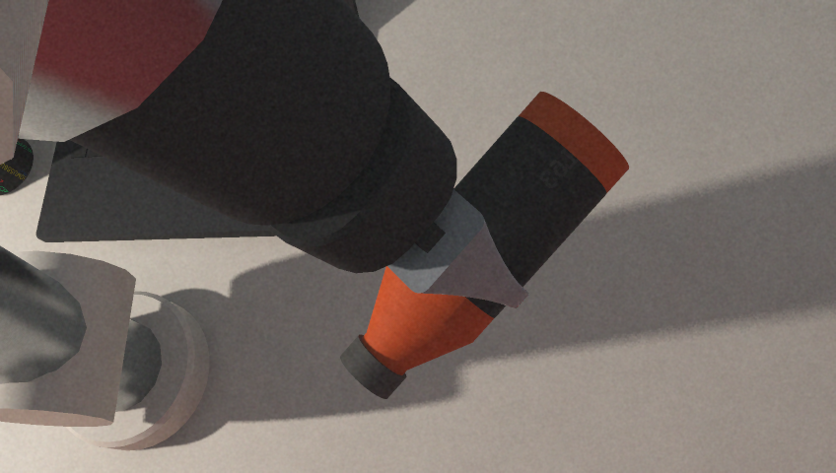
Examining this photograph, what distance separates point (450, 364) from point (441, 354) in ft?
0.920

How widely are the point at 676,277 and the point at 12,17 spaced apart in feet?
1.940

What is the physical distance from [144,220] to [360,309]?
22.8 cm

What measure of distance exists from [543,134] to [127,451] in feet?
1.643

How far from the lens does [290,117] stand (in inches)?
7.00

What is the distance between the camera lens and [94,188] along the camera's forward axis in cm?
76.0

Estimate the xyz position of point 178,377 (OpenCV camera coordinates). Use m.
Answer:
(-0.195, 0.115, 0.648)

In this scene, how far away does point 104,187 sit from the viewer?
758 mm

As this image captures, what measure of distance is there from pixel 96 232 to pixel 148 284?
0.075m

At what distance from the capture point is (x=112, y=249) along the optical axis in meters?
0.746

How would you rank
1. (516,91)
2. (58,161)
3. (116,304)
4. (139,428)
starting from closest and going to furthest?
(116,304)
(139,428)
(516,91)
(58,161)

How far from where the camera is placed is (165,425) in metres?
0.644

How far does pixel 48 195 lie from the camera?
76.9cm

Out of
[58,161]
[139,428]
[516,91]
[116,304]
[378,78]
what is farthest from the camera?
[58,161]

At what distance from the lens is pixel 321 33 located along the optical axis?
179 mm

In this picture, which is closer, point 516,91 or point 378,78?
point 378,78

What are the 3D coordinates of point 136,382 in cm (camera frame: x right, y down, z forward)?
(-22.2, 11.6, 62.8)

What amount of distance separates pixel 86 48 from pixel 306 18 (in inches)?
2.18

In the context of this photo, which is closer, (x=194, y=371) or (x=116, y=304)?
(x=116, y=304)

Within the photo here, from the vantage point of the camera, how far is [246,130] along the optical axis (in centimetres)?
17.2

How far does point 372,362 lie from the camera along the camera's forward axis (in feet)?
1.177

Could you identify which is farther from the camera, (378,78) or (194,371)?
(194,371)

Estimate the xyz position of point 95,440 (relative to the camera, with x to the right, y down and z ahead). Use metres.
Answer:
(-0.262, 0.166, 0.645)
